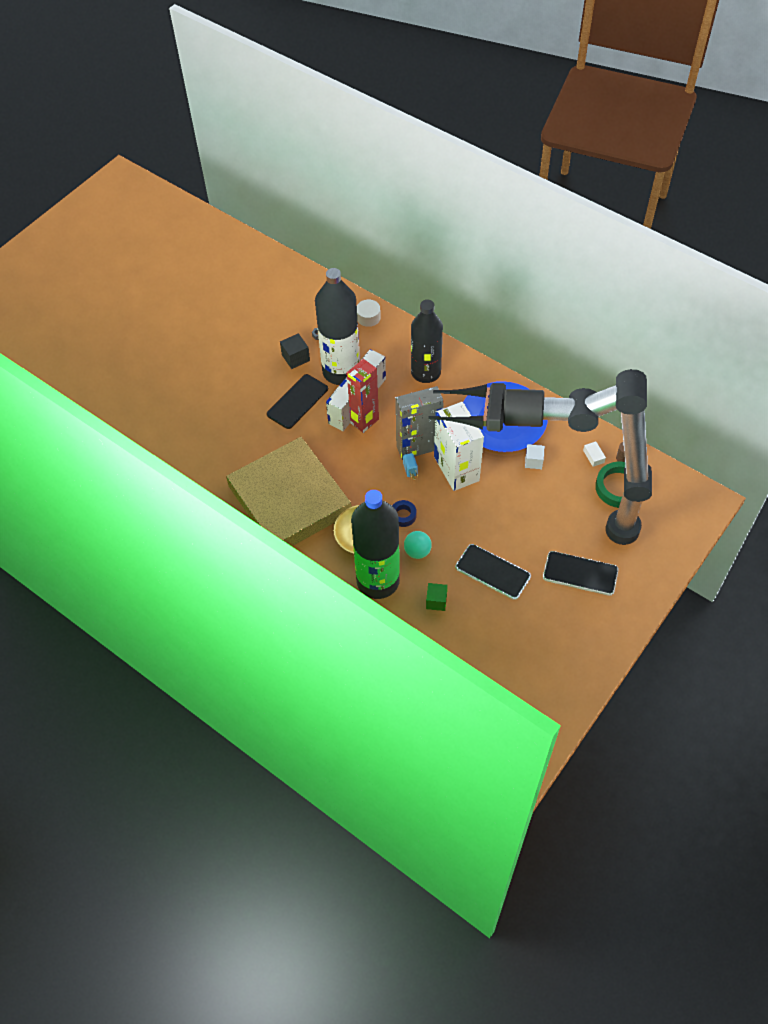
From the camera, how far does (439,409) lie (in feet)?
7.401

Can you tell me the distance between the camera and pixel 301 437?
235.4 cm

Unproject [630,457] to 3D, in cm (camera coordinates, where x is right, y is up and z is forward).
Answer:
(45.4, 10.0, 201.1)

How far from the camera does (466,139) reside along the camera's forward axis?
4.274m

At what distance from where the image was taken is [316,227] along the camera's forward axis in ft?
10.135

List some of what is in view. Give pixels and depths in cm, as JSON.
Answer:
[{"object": "block", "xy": [436, 596], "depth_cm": 214.8}]

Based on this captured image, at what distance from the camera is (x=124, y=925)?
2.747 m

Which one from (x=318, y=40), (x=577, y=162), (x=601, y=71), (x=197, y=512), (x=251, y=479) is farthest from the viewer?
(x=318, y=40)

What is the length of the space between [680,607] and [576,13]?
2549 millimetres

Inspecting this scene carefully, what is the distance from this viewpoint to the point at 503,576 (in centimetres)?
220.4

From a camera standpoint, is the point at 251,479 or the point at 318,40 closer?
the point at 251,479

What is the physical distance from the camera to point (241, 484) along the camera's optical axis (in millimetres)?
2293

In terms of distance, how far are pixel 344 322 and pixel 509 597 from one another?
2.209 ft

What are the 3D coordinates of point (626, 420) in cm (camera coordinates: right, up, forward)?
(42.6, 16.1, 192.0)

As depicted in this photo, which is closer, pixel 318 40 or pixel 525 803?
pixel 525 803

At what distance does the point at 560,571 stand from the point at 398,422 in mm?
455

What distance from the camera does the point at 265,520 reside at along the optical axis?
2245 mm

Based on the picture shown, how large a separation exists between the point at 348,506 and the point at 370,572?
0.714 ft
